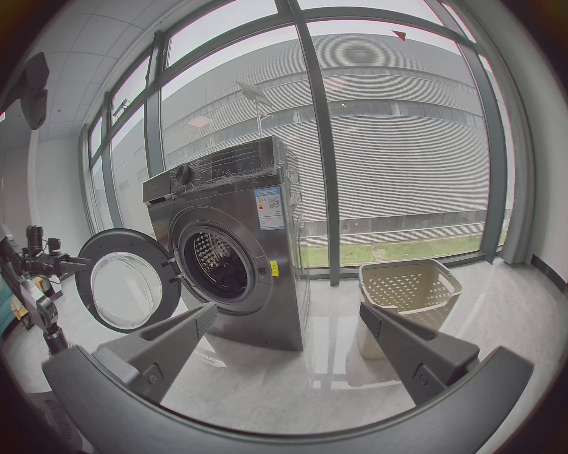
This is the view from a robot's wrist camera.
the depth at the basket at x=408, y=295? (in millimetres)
572
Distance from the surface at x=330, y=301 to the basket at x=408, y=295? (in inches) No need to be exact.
18
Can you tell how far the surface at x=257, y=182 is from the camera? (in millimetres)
369
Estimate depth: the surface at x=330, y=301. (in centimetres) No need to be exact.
86
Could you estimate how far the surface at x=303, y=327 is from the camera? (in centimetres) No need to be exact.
57
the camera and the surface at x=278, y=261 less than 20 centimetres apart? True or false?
false
